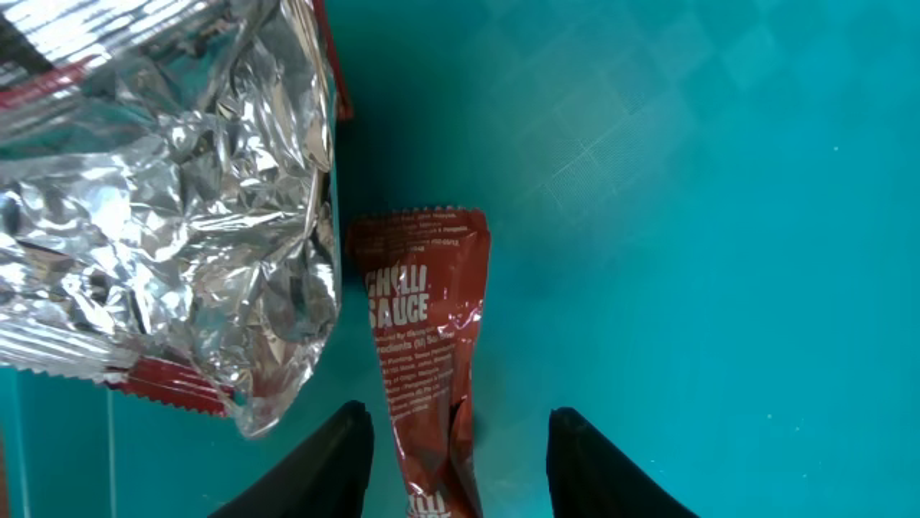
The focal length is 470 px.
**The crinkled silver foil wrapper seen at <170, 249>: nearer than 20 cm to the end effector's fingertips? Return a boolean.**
True

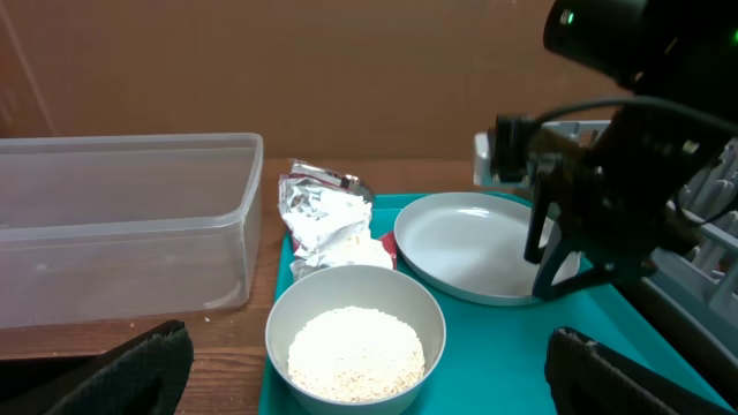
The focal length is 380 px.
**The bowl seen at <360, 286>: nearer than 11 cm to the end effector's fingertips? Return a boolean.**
False

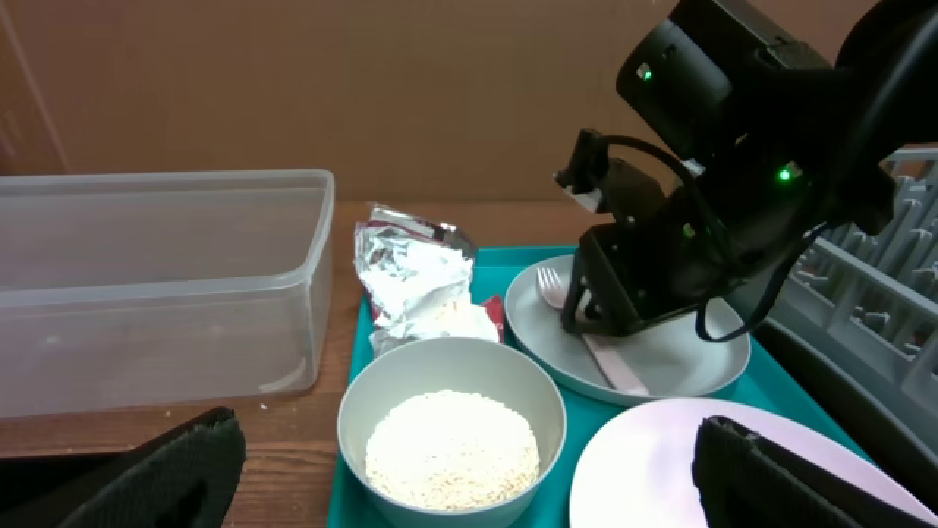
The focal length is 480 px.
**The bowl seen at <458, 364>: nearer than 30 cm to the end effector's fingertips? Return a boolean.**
True

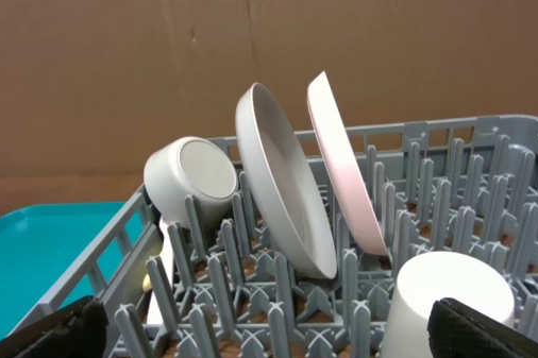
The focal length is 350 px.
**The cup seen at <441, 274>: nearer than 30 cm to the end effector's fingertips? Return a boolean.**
True

